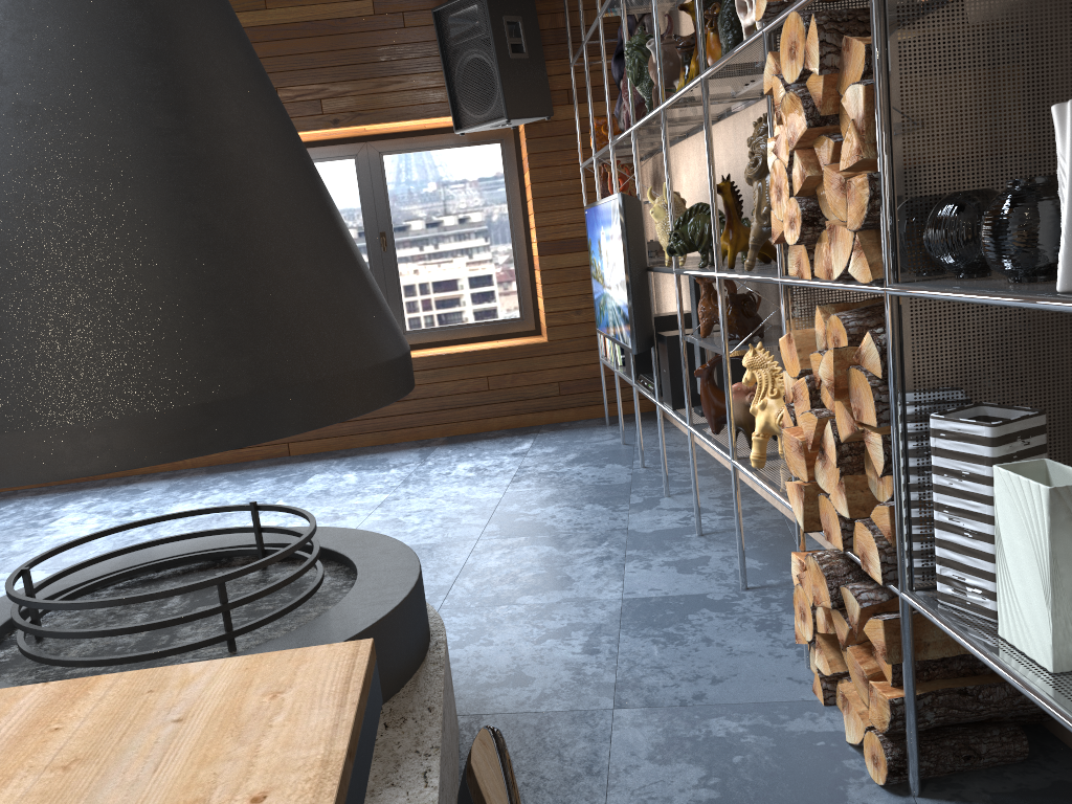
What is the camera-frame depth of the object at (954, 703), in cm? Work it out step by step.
Opposite edges: (869, 720), (1042, 711)
True span parallel to the image plane ≈ 34.6 cm
Apparent span = √((1042 - 869)² + (720 - 711)²) = 173 px
Focal length ≈ 930 px
Distance from the camera = focal length × true span / apparent span = 930 × 34.6 / 173 = 186.0 cm
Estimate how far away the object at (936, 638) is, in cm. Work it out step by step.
Opposite edges: (870, 640), (996, 631)
True span parallel to the image plane ≈ 25.1 cm
Apparent span = √((996 - 870)² + (640 - 631)²) = 126 px
Distance from the camera = focal length × true span / apparent span = 930 × 25.1 / 126 = 185.3 cm
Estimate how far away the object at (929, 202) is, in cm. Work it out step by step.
Opposite edges: (846, 191), (998, 193)
True span parallel to the image plane ≈ 27.7 cm
Apparent span = √((998 - 846)² + (193 - 191)²) = 152 px
Distance from the camera = focal length × true span / apparent span = 930 × 27.7 / 152 = 169.5 cm
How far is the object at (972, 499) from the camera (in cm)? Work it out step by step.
Opposite edges: (989, 404), (989, 618)
True span parallel to the image plane ≈ 37.3 cm
Apparent span = 618 - 404 = 214 px
Distance from the camera = focal length × true span / apparent span = 930 × 37.3 / 214 = 162.1 cm
